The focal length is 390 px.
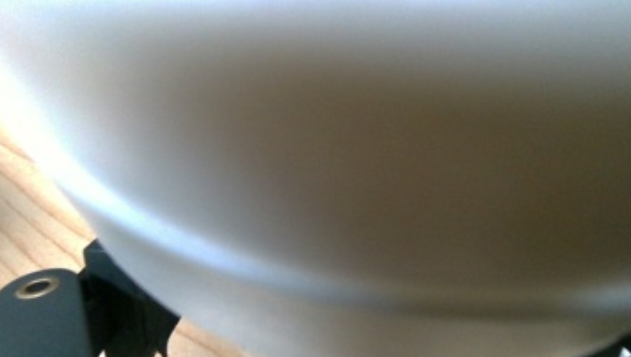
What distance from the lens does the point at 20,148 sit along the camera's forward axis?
0.601ft

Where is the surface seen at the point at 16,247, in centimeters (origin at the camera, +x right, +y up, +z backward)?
(-11.9, -2.8, -15.2)

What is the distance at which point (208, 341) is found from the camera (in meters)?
0.13

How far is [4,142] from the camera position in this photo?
0.607 feet

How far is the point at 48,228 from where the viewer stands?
157 mm

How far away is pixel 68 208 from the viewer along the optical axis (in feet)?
0.54

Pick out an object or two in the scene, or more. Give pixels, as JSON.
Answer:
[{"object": "cup", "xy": [320, 151]}]

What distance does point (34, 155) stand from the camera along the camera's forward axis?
181 millimetres

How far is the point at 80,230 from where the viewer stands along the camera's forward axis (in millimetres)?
157

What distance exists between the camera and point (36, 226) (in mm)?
158
